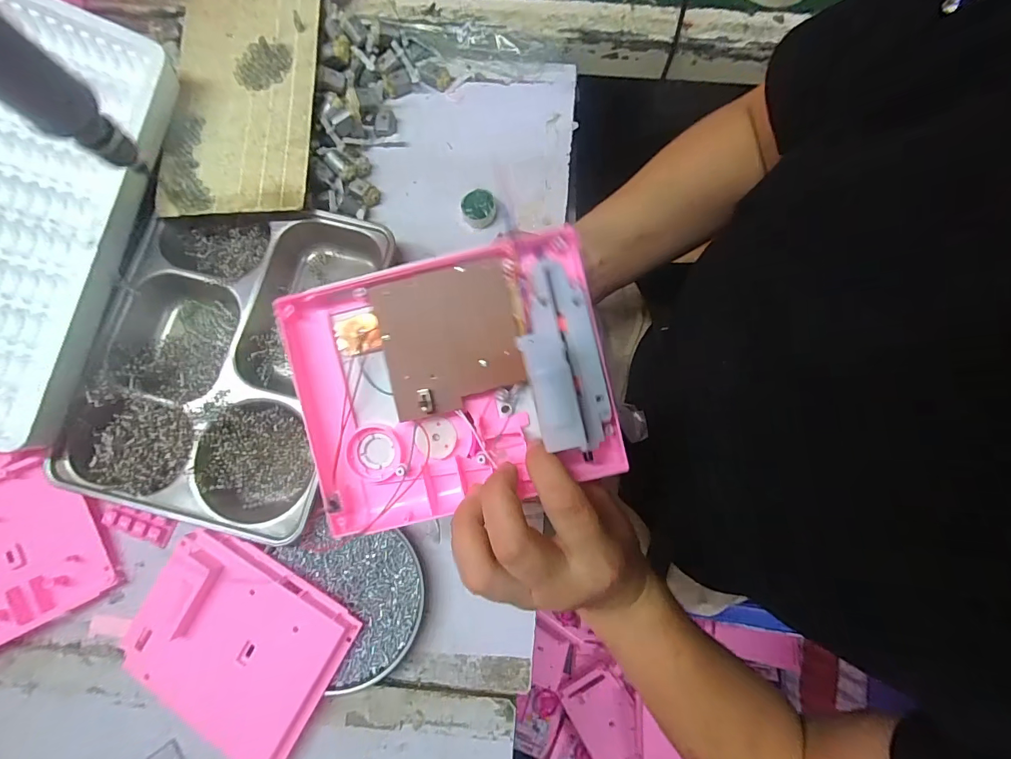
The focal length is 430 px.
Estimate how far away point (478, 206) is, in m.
0.41
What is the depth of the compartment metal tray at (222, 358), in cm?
37.7
